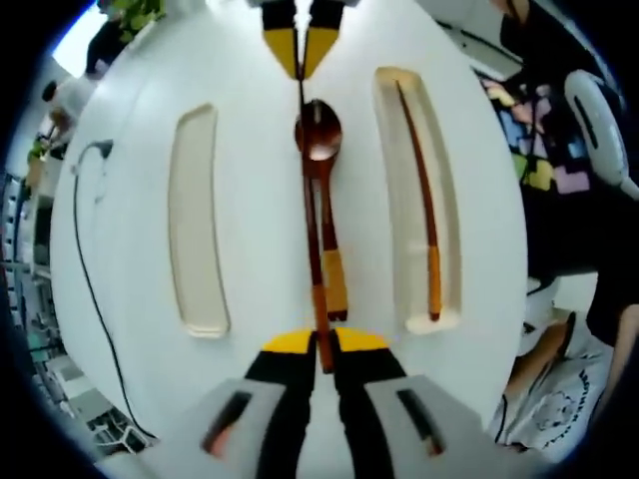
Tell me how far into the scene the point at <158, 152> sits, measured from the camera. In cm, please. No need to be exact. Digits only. 18
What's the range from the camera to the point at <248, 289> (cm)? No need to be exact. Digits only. 16
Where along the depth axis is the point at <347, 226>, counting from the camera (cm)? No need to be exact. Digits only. 16
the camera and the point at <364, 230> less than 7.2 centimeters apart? no
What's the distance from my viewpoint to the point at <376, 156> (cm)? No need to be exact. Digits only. 16
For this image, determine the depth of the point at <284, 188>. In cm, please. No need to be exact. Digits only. 16
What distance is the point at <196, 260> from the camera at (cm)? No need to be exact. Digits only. 16
